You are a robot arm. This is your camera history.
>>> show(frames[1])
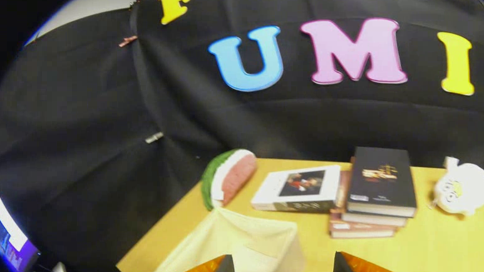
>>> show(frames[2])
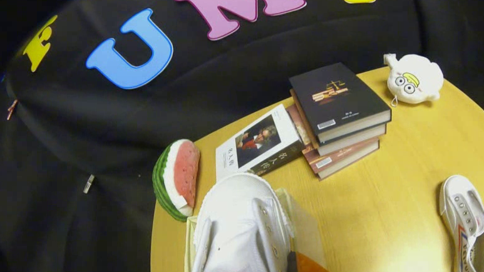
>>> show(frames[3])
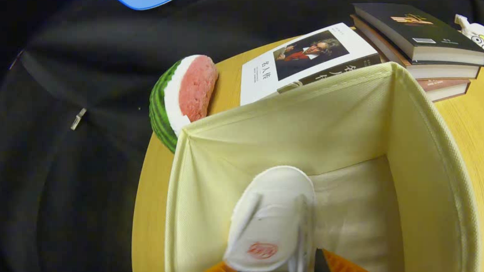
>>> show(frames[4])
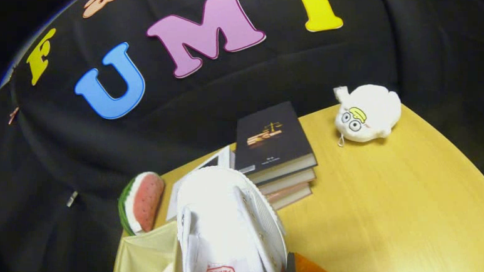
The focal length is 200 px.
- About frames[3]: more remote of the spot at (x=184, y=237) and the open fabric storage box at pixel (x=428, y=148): The spot at (x=184, y=237)
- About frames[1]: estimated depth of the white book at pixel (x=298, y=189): 0.55 m
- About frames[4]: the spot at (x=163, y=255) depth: 0.35 m
